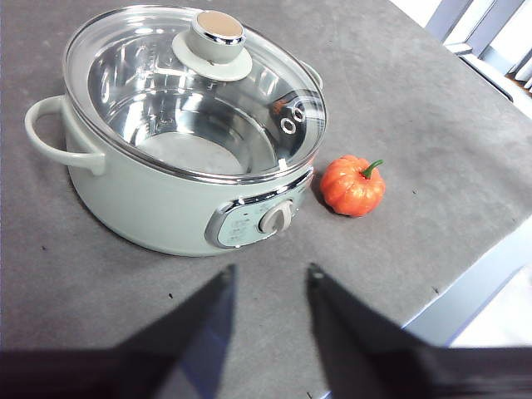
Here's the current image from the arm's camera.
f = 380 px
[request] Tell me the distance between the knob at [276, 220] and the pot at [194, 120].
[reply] About 20.4 centimeters apart.
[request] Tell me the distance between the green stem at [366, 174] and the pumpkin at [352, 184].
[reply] About 2.6 centimeters apart.
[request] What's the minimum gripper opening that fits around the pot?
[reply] About 24.2 centimeters across.
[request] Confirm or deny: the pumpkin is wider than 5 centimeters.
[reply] Yes.
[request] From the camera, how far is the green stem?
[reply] Around 48.0 centimeters.
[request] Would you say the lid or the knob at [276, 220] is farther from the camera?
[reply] That's the lid.
